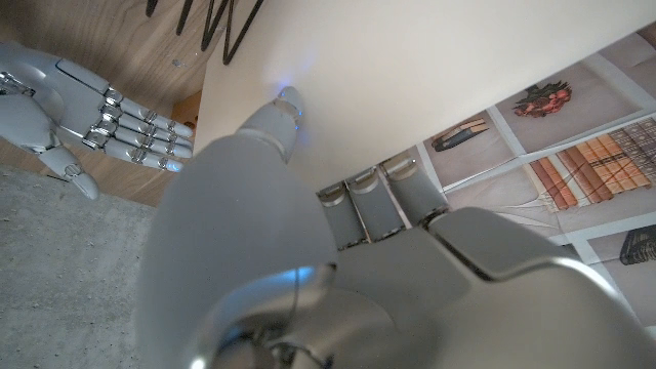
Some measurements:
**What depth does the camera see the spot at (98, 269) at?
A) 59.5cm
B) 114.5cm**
A

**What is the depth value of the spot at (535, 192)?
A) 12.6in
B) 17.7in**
B

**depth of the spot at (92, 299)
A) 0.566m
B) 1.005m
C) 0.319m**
A

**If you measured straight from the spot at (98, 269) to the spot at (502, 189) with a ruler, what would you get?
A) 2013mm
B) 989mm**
B

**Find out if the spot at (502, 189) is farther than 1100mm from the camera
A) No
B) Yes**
A

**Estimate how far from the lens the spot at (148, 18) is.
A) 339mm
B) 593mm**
A

